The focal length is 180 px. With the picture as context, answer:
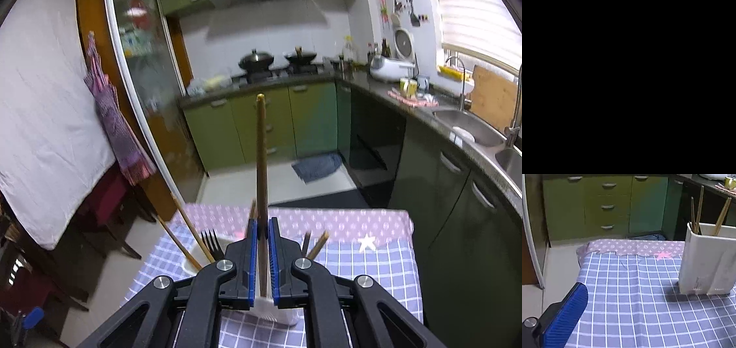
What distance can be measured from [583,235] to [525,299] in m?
0.922

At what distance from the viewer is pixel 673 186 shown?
1670 mm

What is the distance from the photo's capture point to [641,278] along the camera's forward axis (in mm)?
455

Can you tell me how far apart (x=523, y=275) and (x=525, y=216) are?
531mm

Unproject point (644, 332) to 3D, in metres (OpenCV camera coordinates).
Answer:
(0.025, 0.136, 0.326)

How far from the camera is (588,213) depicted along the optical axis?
173.2 cm

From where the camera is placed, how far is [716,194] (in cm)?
113.1

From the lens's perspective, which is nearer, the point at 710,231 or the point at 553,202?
the point at 710,231

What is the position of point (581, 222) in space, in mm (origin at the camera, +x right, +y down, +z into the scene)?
(-489, -376, 1770)

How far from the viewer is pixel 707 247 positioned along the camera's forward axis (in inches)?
12.69

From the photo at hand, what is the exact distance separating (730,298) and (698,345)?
0.166 m

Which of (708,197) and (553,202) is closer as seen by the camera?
(708,197)

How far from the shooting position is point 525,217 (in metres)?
1.012

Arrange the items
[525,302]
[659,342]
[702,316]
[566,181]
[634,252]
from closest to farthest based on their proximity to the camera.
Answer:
1. [659,342]
2. [702,316]
3. [634,252]
4. [525,302]
5. [566,181]

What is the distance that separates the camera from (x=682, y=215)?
1.619m

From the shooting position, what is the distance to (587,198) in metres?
1.633

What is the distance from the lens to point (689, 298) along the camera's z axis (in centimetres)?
39.8

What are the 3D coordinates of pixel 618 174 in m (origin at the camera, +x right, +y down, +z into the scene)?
(-0.120, -0.809, 1.570)

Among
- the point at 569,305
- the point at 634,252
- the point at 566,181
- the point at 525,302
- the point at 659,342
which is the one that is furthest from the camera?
the point at 566,181

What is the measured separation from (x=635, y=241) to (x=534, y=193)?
113.6 centimetres

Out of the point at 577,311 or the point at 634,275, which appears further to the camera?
the point at 634,275

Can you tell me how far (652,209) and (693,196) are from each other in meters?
0.587

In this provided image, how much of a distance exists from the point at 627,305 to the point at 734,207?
1014 mm
